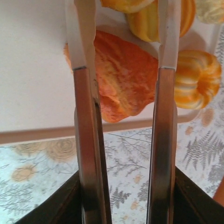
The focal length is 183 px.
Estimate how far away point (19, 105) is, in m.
0.182
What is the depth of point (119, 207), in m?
0.314
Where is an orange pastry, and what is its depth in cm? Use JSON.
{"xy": [123, 79], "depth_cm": 19.0}
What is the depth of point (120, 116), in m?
0.221
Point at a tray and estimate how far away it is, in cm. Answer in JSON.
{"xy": [21, 70], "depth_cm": 17.3}
